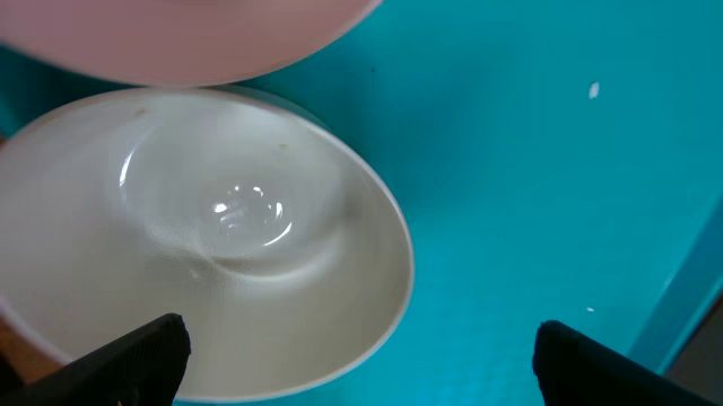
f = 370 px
I'm trying to tell which is farther from the camera, the surface at [649, 280] or the surface at [24, 91].
the surface at [649, 280]
distance camera the surface at [324, 97]
In inches, please. Round it.
5 in
Which object has the greater depth, the surface at [297, 282] or the surface at [87, 226]?
the surface at [297, 282]
